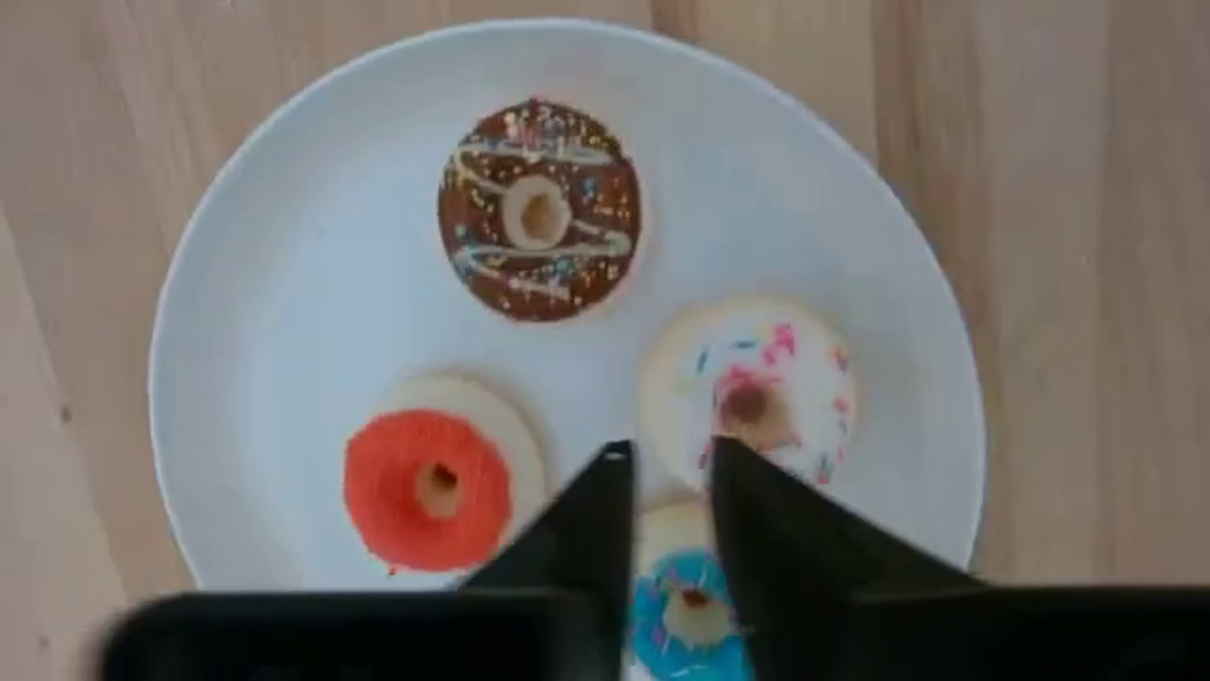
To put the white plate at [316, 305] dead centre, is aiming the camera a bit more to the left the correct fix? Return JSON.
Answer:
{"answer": "yes"}
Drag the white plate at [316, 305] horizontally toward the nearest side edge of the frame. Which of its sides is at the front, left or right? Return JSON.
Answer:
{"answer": "left"}
